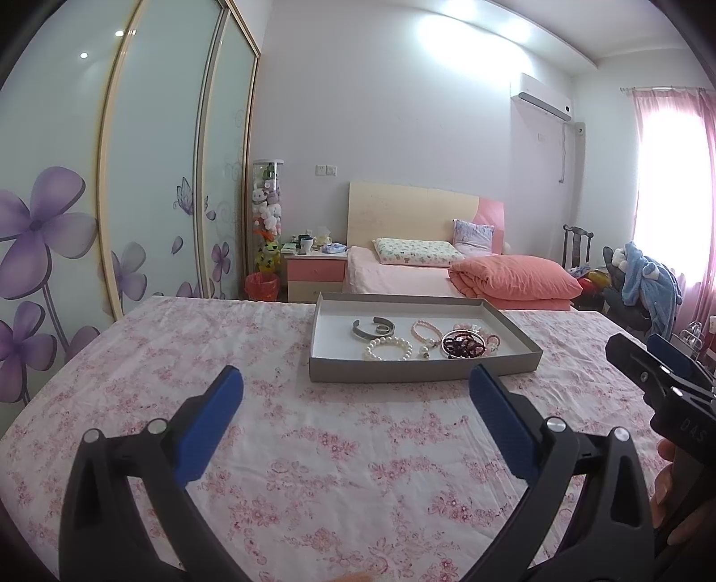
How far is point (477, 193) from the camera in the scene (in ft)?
7.56

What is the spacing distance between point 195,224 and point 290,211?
100.0 centimetres

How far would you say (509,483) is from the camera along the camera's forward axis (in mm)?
175

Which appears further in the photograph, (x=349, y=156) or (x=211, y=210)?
(x=349, y=156)

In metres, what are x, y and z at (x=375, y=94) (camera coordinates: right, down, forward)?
(0.164, -1.703, 1.920)

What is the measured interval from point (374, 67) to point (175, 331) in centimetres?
254.0

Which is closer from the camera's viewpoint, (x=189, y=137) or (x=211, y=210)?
(x=189, y=137)

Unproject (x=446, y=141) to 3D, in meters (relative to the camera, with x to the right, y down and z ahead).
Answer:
(0.807, -1.356, 2.114)

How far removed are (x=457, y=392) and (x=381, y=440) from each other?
0.399ft

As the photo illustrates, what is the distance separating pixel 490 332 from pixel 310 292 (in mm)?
1760

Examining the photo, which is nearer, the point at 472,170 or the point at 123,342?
the point at 123,342

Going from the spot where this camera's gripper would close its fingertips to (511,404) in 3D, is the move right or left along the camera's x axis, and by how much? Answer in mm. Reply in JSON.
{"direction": "right", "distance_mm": 52}

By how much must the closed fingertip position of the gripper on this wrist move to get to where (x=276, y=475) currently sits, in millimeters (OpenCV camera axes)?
(-67, 118, 55)

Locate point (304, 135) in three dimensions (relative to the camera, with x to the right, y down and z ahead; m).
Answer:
(-0.435, -1.306, 2.008)

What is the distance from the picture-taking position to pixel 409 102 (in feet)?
6.44

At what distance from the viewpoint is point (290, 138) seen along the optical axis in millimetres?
2000

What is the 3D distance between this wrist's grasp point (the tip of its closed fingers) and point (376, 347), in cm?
26.7

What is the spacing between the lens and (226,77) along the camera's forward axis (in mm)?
1256

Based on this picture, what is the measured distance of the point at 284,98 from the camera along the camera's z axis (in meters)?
1.86

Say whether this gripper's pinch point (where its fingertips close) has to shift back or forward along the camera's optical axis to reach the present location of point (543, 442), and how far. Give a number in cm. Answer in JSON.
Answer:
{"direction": "back", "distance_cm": 7.3}

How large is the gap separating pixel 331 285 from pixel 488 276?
120.2 cm

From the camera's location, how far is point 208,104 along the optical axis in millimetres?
1109

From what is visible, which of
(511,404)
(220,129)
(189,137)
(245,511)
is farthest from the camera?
(220,129)

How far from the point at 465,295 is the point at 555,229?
2104 millimetres

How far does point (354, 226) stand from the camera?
7.330 feet

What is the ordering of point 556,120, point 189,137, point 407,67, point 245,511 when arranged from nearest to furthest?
1. point 245,511
2. point 189,137
3. point 407,67
4. point 556,120

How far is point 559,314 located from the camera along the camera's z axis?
21.73 inches
